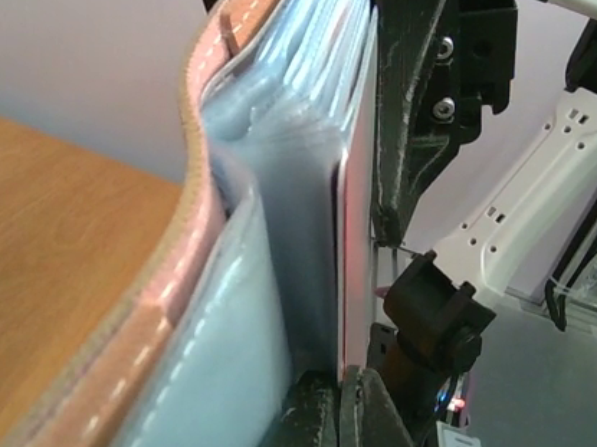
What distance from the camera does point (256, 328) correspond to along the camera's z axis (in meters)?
0.08

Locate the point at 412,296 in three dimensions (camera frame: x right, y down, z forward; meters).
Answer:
(0.098, 0.063, 0.483)

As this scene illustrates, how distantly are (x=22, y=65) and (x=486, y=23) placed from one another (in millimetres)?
757

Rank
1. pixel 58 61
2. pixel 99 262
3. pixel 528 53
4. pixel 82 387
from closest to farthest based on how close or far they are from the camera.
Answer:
pixel 82 387
pixel 99 262
pixel 528 53
pixel 58 61

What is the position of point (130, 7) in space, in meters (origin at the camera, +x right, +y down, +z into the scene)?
(-0.216, -0.279, 0.727)

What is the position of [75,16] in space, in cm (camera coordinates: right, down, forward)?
(-29.1, -27.1, 74.2)

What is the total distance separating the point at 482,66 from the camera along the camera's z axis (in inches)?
7.58

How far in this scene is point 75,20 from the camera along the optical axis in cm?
74.5

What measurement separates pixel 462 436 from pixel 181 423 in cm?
53.3

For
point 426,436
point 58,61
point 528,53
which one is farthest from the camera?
point 58,61

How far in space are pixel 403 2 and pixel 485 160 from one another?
65.5 cm

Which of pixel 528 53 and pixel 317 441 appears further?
pixel 528 53

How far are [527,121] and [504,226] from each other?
33.6cm

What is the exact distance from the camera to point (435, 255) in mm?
488

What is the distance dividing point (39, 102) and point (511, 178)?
0.65m

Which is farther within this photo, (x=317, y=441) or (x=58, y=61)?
(x=58, y=61)

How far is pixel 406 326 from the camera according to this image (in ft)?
1.60

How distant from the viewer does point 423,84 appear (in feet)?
0.48

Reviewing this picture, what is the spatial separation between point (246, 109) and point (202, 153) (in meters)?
0.01

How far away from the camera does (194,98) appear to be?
8.5 cm

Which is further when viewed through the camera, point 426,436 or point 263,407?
point 426,436

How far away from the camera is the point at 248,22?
0.09m

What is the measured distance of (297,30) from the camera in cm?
9.5
